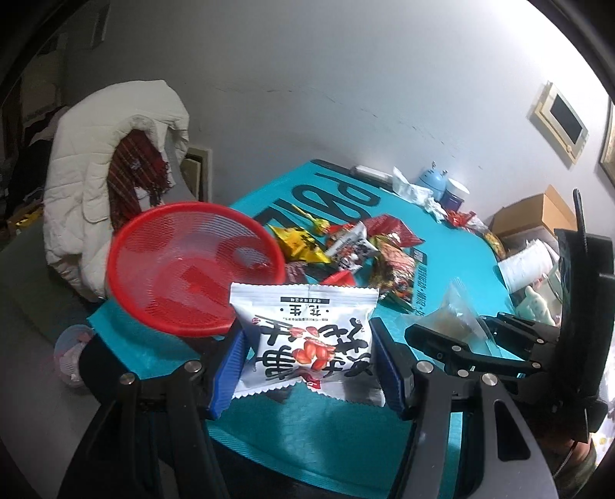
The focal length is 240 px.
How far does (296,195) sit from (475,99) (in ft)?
1.922

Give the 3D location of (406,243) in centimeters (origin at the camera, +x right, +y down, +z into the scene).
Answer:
(16.3, -2.8, 36.0)

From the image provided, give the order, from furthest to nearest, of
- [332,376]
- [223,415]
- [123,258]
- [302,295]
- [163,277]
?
[163,277]
[123,258]
[223,415]
[302,295]
[332,376]

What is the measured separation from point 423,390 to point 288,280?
0.208m

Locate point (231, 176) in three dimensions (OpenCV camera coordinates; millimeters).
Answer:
(-300, -334, 870)

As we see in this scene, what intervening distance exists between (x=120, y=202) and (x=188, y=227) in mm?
522

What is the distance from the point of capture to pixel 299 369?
86mm

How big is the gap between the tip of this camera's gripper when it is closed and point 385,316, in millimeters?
183

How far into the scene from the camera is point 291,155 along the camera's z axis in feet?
2.413

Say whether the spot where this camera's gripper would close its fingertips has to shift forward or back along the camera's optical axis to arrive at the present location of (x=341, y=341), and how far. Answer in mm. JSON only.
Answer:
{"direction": "back", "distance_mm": 32}

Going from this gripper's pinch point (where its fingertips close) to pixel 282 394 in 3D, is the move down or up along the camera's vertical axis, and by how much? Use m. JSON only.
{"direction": "down", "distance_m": 0.086}

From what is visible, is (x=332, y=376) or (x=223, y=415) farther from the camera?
(x=223, y=415)

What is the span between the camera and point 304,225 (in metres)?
0.385

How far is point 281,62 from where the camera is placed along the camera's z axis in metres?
0.544

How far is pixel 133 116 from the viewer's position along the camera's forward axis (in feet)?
1.454

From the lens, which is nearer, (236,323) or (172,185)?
(236,323)

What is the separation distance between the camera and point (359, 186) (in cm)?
56.9

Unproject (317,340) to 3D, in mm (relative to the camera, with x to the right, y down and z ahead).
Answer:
(5, 34, 97)

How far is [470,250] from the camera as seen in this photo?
46.6 cm

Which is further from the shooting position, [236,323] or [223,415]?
[223,415]

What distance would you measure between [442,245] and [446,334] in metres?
0.371

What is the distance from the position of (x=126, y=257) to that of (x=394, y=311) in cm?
32.2

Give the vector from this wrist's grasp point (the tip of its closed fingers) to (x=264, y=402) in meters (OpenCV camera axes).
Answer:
(-0.036, 0.089, 0.046)

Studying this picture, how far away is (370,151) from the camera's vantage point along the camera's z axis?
63.5 centimetres

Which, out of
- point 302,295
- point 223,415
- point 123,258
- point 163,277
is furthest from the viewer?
point 163,277

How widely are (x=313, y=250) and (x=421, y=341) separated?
7.28 inches

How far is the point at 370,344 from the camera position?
0.097 m
